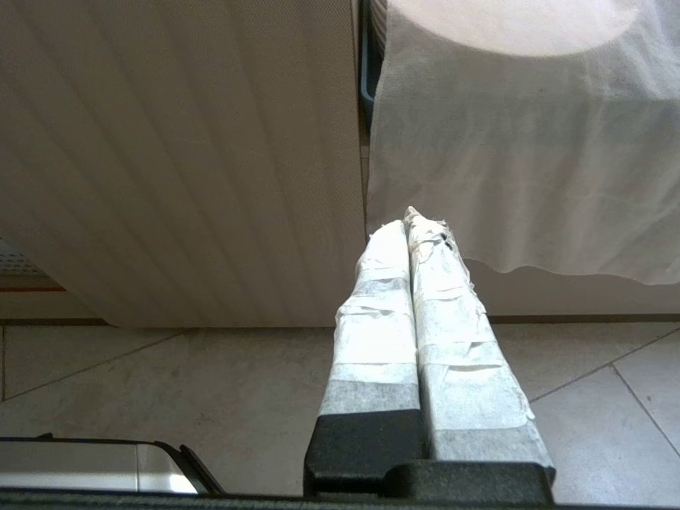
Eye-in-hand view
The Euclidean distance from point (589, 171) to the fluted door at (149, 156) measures 37.5 cm.
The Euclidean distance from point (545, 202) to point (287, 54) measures 26.9 cm.
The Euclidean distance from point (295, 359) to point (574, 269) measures 41.8 cm.
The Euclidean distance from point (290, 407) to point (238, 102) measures 47.1 cm.
